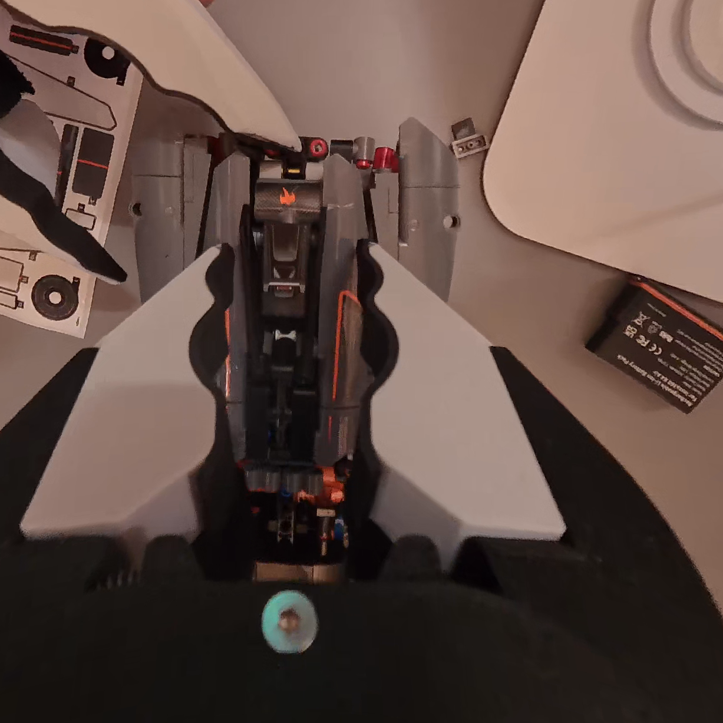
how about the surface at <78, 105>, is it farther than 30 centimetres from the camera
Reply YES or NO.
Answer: NO.
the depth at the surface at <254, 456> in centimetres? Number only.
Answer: 17.3
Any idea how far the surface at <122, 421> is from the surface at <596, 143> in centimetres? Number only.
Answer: 23.1
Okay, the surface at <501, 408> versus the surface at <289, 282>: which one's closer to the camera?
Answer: surface at <501, 408>
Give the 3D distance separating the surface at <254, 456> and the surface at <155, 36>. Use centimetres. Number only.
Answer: 13.6
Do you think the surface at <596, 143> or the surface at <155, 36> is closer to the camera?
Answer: surface at <155, 36>
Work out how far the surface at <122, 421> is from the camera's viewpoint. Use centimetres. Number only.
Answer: 7.4
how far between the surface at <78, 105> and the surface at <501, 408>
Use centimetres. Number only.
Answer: 23.8
